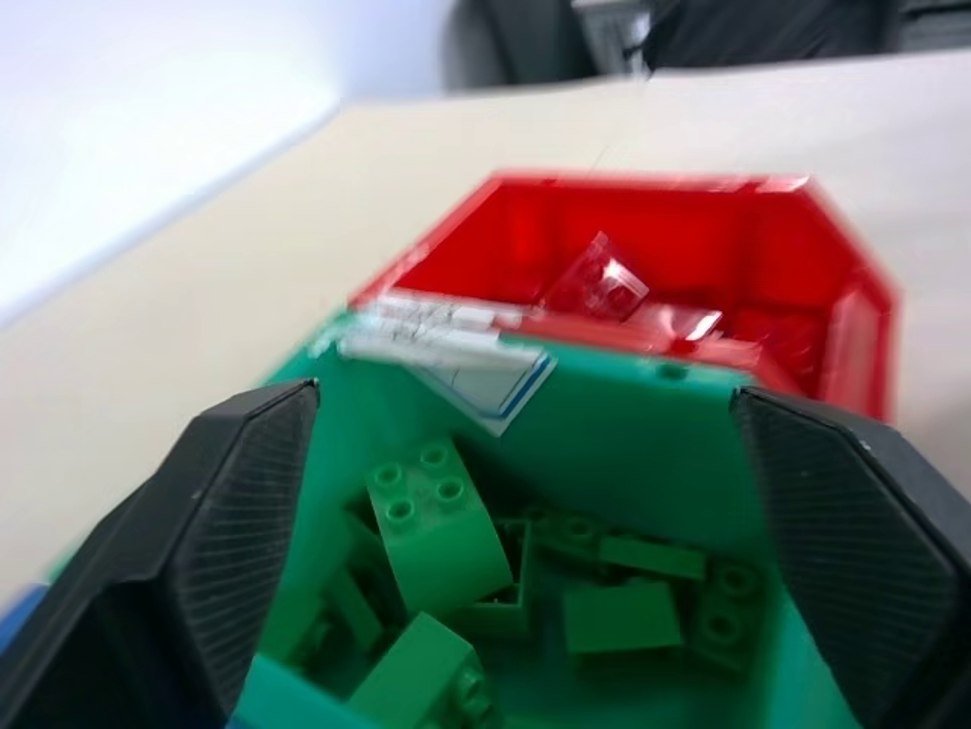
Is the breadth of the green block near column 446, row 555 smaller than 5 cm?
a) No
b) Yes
b
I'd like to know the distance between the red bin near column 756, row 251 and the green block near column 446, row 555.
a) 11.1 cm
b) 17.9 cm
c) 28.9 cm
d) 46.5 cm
b
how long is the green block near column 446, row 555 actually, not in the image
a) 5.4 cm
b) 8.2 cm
a
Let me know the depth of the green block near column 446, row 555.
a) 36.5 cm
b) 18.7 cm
b
